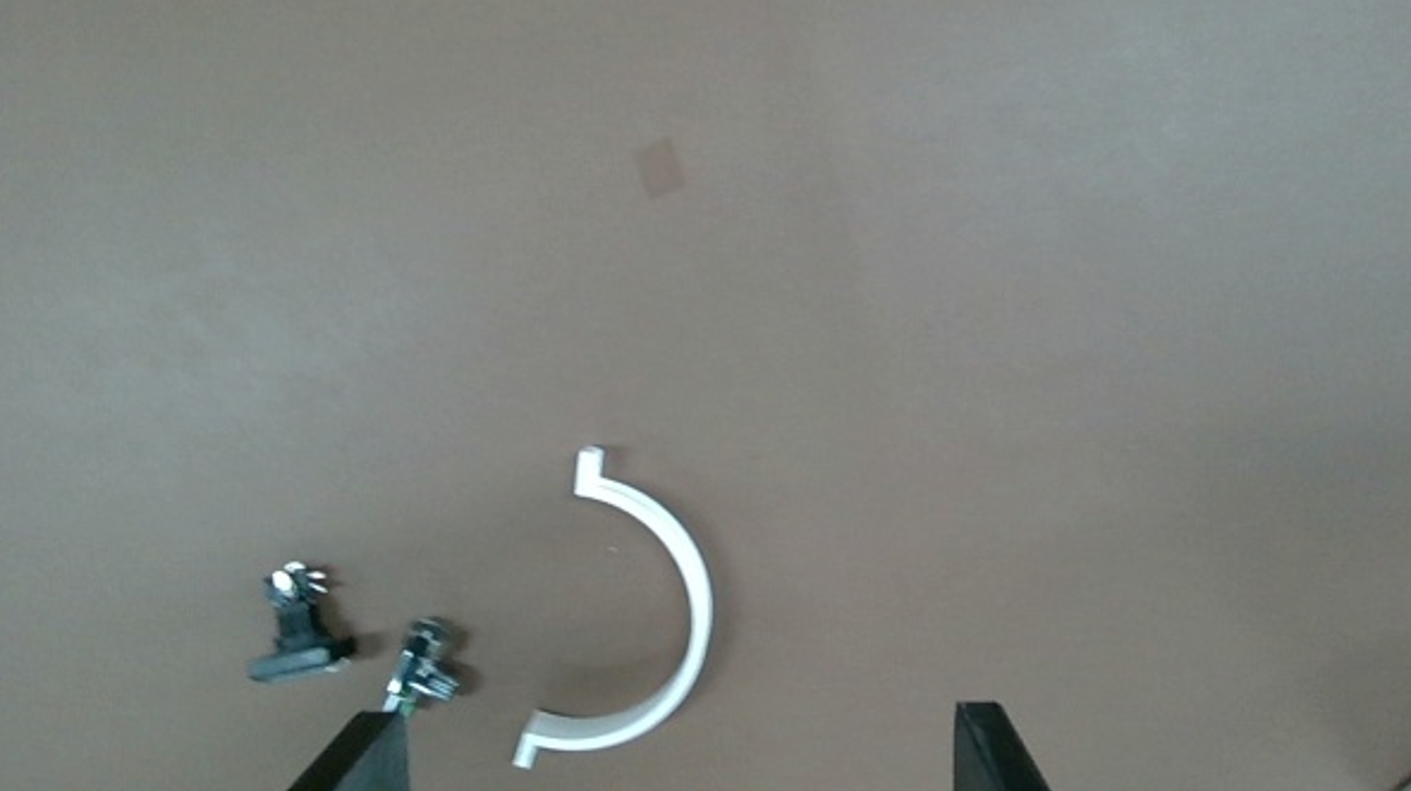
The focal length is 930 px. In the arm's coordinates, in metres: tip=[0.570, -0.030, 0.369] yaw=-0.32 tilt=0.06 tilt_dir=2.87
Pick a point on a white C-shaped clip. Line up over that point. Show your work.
White C-shaped clip: at (548, 732)
Spot straight below the gripper: (769, 426)
Offset right in the picture ≈ -0.132 m
Offset up in the picture ≈ -0.180 m
Picture right, in the arm's axes = (cos(yaw), sin(yaw)) = (cos(-0.32), sin(-0.32)) = (0.949, -0.315)
Picture up, in the arm's axes = (-sin(yaw), cos(yaw)) = (0.315, 0.949)
Move = offset right × picture right + offset up × picture up = -0.132 × (0.949, -0.315) + (-0.180) × (0.315, 0.949) = (-0.182, -0.129) m
Goal = tip + move = (0.570, -0.030) + (-0.182, -0.129) = (0.388, -0.159) m
Distance to move = √((-0.182)² + (-0.129)²) = 0.223 m
Lined up before the move (within 0.02 m)? 0.223 ≥ 0.02, so no
